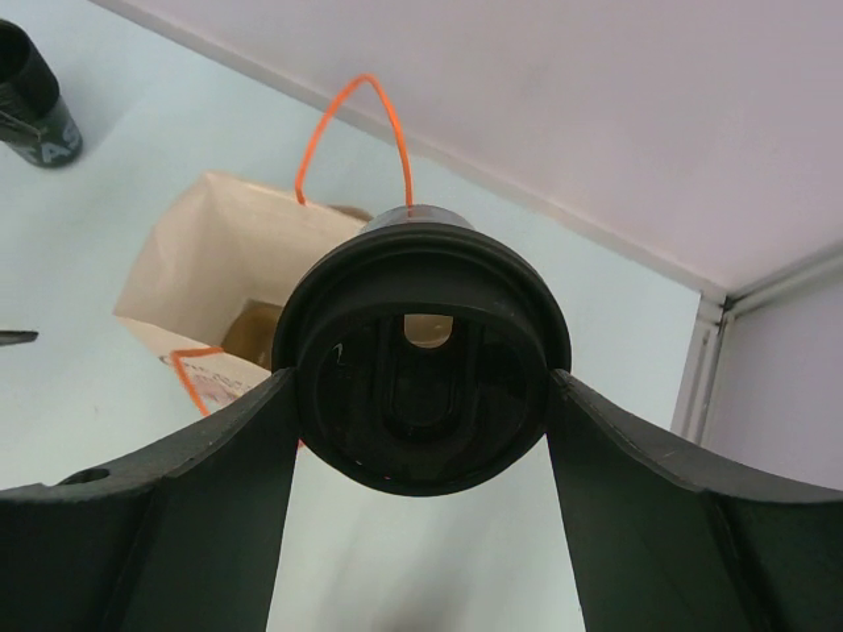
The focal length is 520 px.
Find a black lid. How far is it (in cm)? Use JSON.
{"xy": [414, 420], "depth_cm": 14.8}
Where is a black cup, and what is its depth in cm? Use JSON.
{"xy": [40, 128], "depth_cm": 51.7}
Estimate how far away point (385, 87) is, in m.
0.638
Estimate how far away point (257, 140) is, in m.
0.646
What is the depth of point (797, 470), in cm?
51.7
